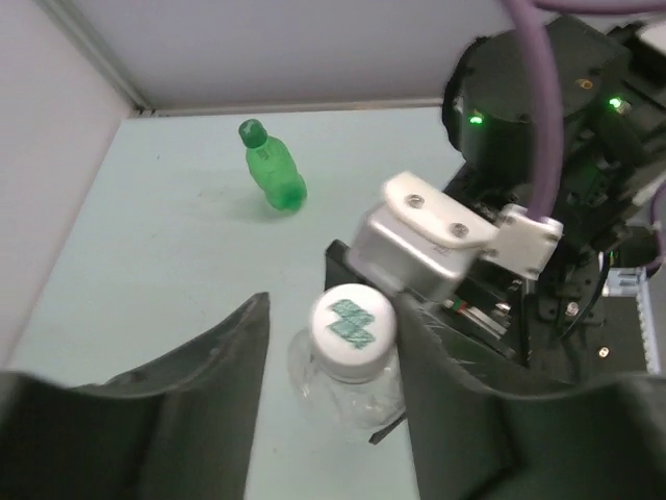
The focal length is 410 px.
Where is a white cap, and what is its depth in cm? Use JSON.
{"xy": [352, 320], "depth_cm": 13.4}
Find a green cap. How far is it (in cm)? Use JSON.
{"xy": [253, 132], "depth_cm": 48.5}
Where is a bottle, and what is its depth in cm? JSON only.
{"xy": [272, 166], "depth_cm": 53.6}
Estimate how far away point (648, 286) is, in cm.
46.4
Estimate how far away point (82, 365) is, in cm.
58.5
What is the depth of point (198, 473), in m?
0.08
